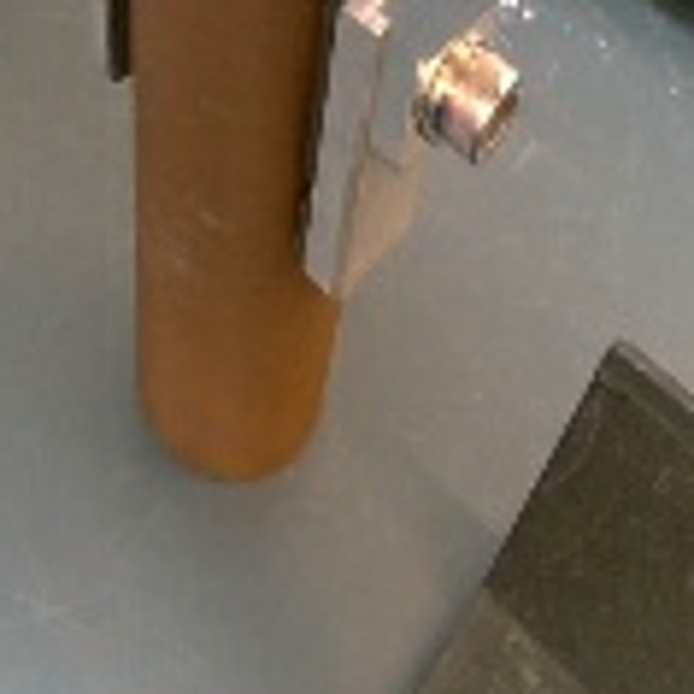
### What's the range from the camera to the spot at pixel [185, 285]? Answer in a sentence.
I'd estimate 16.1 cm.

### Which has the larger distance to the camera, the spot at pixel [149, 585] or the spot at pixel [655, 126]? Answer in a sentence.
The farther one is the spot at pixel [655, 126].

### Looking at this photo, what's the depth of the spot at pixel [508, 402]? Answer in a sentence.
The depth is 20.3 cm.

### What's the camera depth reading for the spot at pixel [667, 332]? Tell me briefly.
Approximately 21.7 cm.

